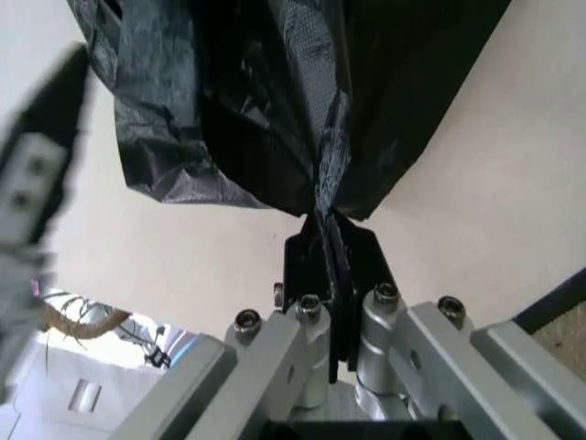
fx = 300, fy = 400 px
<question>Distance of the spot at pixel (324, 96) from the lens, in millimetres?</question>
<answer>138</answer>
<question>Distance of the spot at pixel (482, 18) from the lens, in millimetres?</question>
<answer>227</answer>
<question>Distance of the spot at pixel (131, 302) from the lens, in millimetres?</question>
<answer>566</answer>
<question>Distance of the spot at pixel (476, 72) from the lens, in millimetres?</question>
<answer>293</answer>
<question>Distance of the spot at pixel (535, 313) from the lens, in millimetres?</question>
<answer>500</answer>
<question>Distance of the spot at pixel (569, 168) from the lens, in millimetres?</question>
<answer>345</answer>
